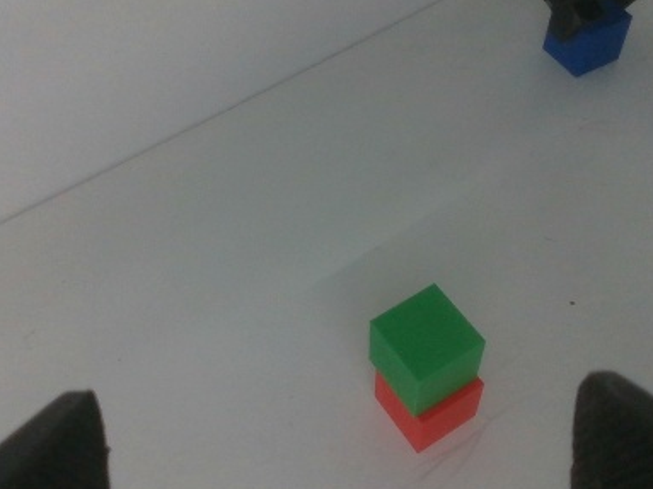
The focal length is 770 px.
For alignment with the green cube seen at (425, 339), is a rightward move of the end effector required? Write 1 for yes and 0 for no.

1

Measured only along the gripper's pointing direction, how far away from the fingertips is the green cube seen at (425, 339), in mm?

~297 millimeters

